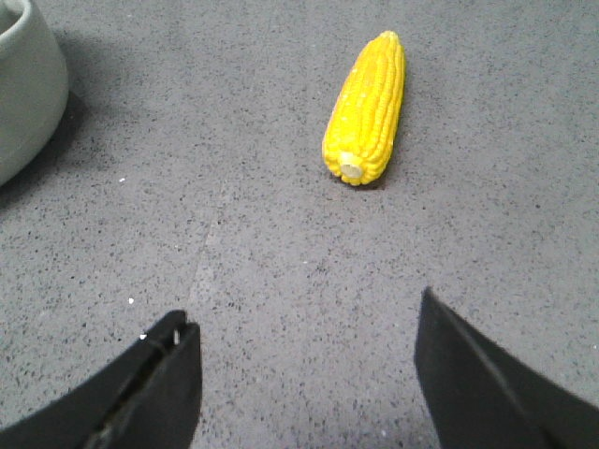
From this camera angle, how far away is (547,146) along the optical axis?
0.381 meters

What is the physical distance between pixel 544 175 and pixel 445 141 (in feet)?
0.260

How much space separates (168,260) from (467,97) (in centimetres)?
29.7

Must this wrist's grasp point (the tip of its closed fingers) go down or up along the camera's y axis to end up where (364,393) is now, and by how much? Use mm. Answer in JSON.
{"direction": "down", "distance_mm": 71}

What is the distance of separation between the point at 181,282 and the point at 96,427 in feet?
0.813

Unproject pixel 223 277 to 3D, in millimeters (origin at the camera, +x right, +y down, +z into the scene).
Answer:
(-50, 43, 312)

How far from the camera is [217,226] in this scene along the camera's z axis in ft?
1.105

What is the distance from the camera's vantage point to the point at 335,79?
1.437 ft

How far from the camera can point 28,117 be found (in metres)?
0.332

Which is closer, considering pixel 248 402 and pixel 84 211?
pixel 248 402

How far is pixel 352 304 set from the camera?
0.299 meters

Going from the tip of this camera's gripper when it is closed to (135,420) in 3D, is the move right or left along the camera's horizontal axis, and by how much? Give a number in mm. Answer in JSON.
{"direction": "left", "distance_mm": 30}

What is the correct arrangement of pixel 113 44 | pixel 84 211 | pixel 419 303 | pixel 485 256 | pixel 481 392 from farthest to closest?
1. pixel 113 44
2. pixel 84 211
3. pixel 485 256
4. pixel 419 303
5. pixel 481 392

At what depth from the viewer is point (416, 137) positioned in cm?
39.0

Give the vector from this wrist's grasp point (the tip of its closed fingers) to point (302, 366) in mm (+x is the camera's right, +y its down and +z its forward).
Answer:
(1, 59, 158)

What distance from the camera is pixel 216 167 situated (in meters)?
0.372

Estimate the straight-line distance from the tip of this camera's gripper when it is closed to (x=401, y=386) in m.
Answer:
0.175

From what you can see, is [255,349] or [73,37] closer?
[255,349]

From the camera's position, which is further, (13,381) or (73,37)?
(73,37)

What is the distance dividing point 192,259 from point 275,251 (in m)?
0.058

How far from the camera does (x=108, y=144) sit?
38.9 cm

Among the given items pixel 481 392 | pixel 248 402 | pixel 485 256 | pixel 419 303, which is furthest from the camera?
pixel 485 256

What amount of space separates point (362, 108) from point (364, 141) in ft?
0.107

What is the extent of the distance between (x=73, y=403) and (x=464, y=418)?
0.226 feet

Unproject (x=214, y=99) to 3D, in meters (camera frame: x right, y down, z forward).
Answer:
(-0.075, -0.104, 0.423)

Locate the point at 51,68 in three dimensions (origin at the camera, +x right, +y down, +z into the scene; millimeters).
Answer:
(-184, -109, 349)

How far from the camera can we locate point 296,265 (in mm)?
316
